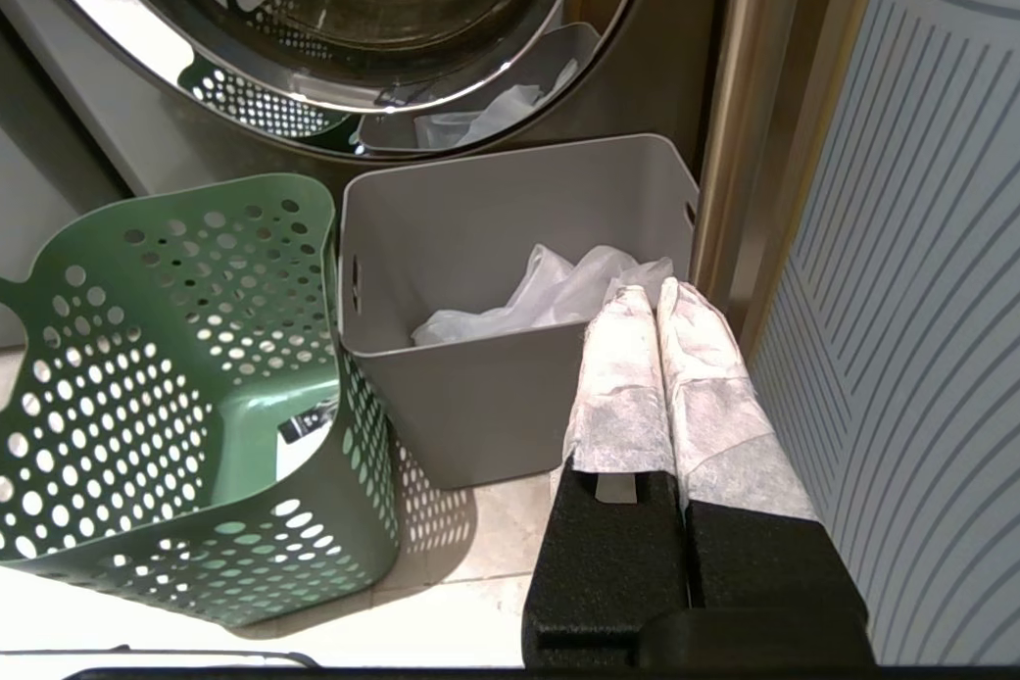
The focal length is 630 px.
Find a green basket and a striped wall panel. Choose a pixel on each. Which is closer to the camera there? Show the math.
Green basket: pixel (169, 386), depth ~ 72.8 cm
Striped wall panel: pixel (1001, 317), depth ~ 21.7 cm
Depths: 21.7 < 72.8
Closer: striped wall panel
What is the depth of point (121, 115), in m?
0.65
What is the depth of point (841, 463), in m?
0.35
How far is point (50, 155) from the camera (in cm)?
70.3
